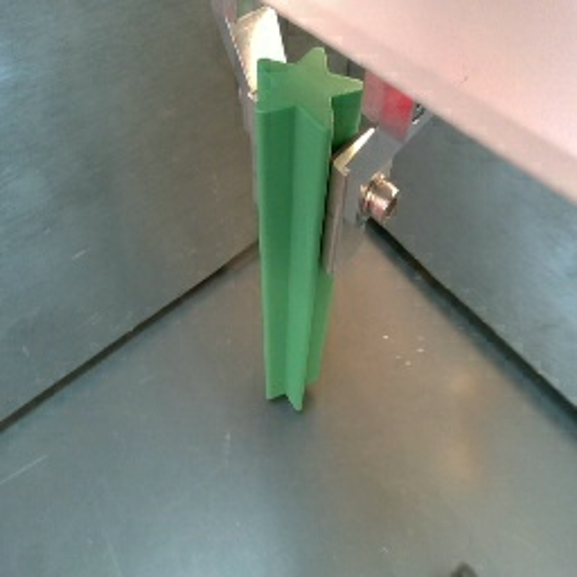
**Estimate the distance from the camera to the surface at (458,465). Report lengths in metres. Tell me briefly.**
The depth is 0.209 m.

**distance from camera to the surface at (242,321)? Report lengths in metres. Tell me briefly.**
Roughly 0.262 m from the viewpoint.

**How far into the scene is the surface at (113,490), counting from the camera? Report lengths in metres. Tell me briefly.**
Maybe 0.205 m.

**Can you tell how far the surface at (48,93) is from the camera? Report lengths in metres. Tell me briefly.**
The depth is 0.222 m.

